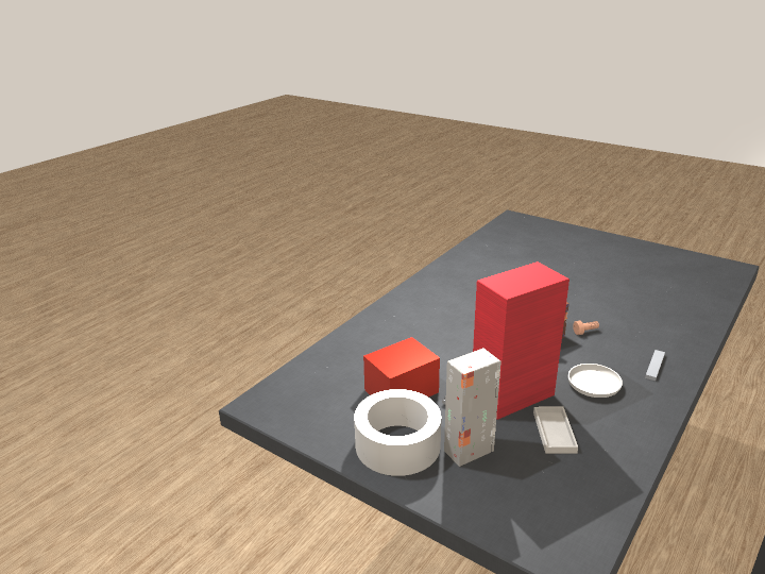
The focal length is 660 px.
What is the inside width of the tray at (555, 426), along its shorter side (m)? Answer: 0.035
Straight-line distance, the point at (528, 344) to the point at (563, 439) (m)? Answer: 0.129
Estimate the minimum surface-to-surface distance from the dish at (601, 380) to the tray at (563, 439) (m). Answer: 0.049
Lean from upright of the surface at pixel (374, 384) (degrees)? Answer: 0
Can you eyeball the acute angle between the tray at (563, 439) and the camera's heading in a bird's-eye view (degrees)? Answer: 1
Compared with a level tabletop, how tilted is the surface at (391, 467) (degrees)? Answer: 90
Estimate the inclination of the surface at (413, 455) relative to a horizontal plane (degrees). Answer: 90
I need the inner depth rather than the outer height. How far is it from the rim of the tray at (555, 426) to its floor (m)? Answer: 0.008
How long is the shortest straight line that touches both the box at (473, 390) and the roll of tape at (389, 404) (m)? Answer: 0.005
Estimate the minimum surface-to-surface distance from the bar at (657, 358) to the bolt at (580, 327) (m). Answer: 0.093
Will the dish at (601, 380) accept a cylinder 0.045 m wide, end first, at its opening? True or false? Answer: True
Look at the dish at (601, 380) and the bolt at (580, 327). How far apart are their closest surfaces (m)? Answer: 0.088
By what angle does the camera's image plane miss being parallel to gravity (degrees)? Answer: 28
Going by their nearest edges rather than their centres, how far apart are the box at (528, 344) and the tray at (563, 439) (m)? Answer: 0.014
